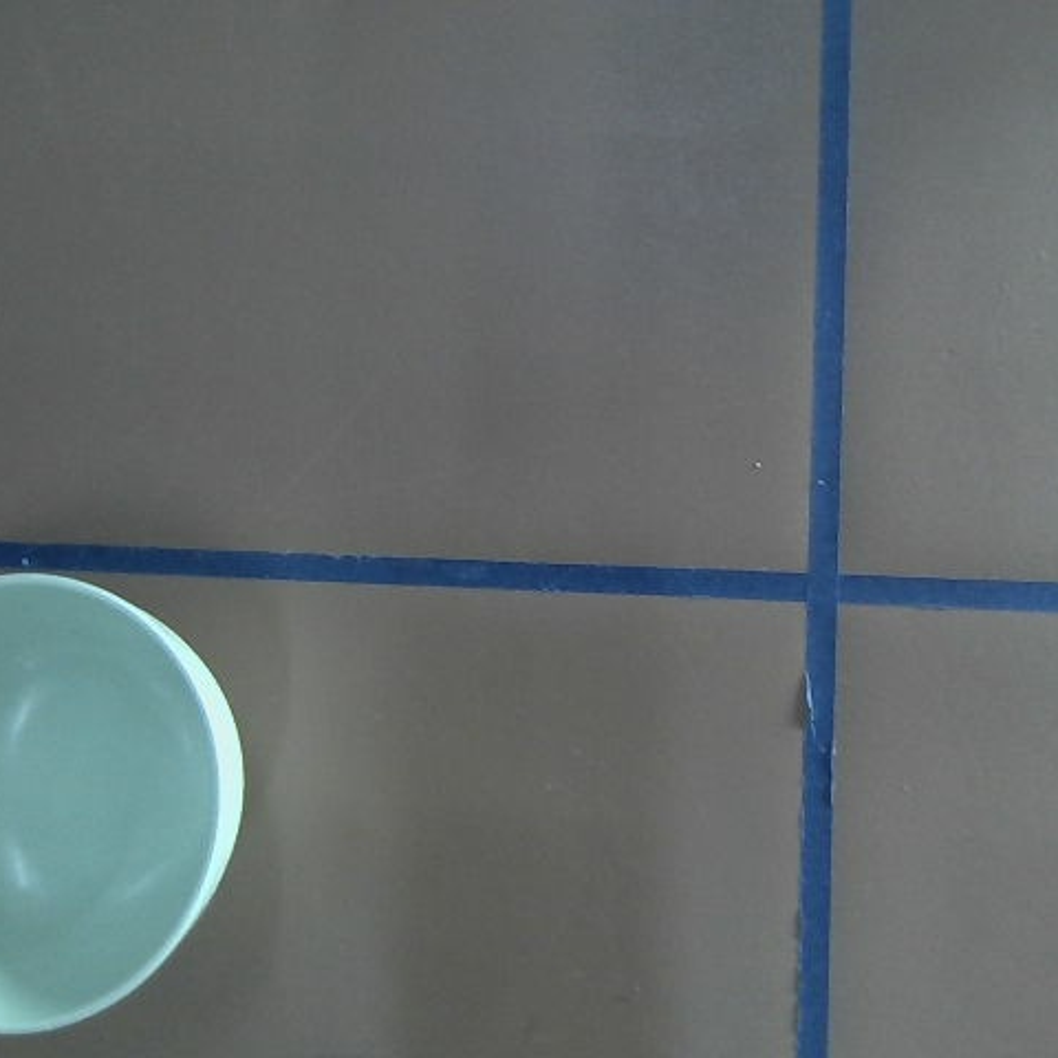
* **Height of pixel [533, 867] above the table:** 0 cm
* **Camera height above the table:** 35 cm
